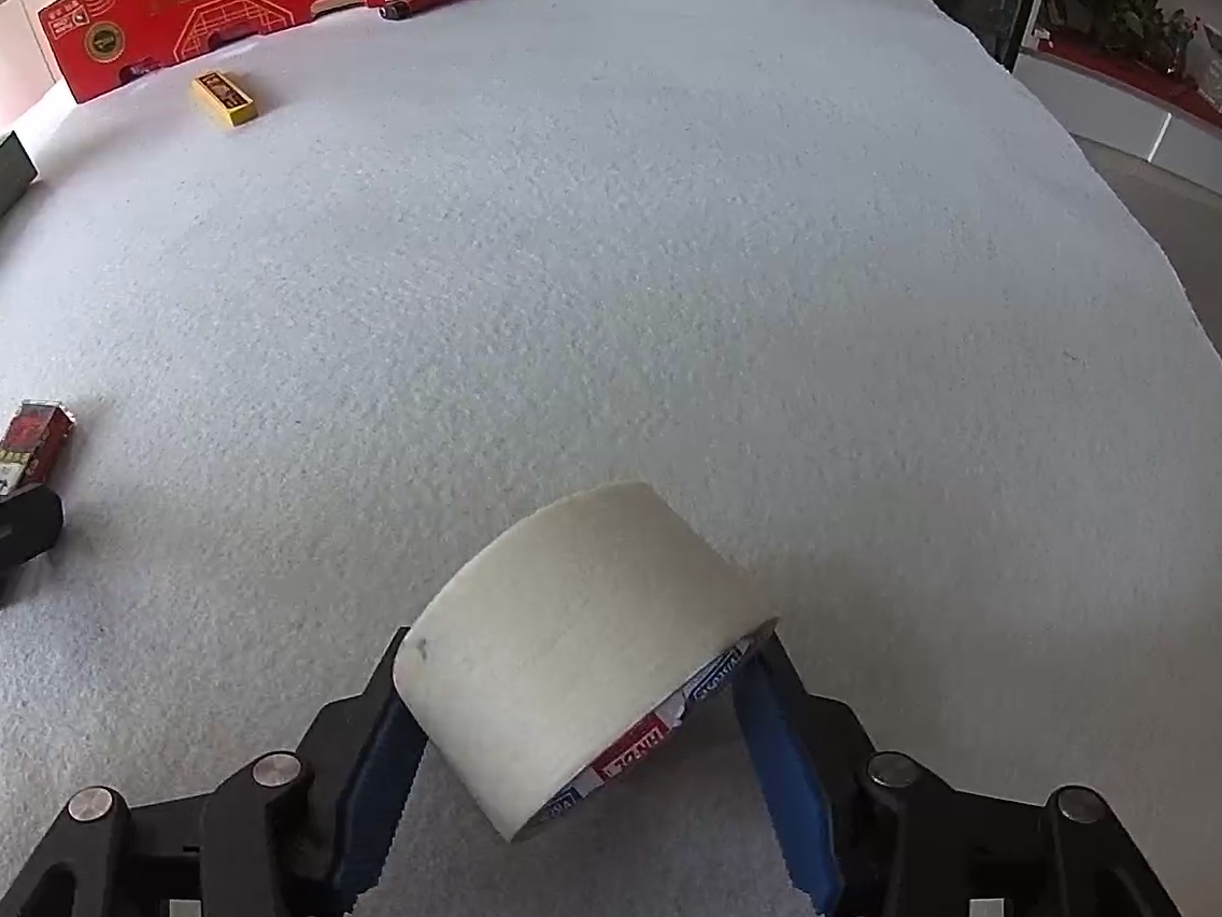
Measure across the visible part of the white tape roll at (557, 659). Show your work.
Physical span ≈ 4.9 cm
Edges: (437, 747), (705, 543)
Apparent span = √((705 − 437)² + (747 − 543)²) = 337 px
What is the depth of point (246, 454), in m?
0.154
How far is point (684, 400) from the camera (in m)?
0.158
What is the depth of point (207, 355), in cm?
17.3
